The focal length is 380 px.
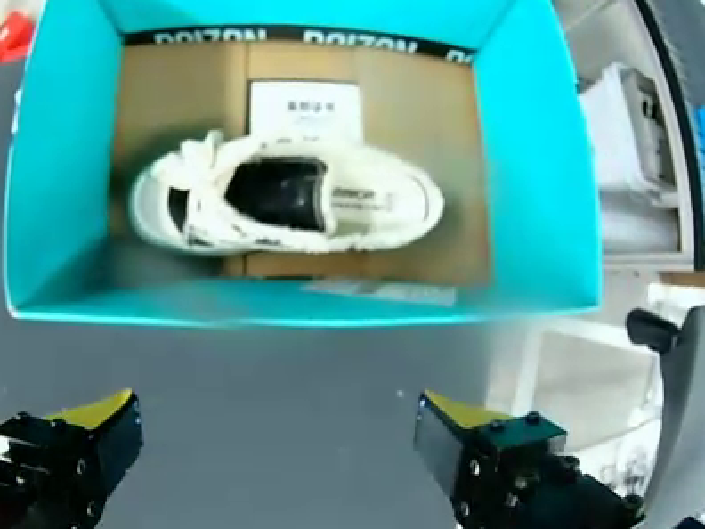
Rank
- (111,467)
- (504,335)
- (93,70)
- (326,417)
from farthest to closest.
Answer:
(504,335)
(326,417)
(93,70)
(111,467)

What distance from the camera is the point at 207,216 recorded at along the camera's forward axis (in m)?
0.249

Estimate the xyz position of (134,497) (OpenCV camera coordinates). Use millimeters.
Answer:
(-230, 266, 310)

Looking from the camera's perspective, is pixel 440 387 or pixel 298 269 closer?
pixel 298 269

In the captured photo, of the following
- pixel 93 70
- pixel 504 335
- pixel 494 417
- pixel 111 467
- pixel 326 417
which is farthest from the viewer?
pixel 504 335

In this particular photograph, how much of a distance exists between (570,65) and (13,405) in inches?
25.74

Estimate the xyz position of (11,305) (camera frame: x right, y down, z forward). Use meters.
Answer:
(-0.201, 0.025, 0.156)

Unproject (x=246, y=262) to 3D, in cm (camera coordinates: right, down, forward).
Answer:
(-9.6, -0.2, 33.3)

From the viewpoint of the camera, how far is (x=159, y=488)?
1.039 feet

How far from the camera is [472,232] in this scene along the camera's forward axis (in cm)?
37.3

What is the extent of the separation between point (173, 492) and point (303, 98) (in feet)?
1.428

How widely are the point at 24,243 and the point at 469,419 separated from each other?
0.840ft

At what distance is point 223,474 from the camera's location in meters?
0.331

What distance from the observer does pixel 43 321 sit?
0.961 ft

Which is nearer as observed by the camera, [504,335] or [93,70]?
[93,70]

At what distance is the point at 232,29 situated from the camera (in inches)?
12.00

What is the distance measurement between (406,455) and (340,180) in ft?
0.950

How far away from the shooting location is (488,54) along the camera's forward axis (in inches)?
13.29

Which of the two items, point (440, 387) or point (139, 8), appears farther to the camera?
point (440, 387)

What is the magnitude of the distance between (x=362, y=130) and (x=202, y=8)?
196mm

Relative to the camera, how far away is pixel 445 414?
0.101 metres

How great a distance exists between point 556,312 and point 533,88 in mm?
195

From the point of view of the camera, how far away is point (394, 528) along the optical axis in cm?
37.0
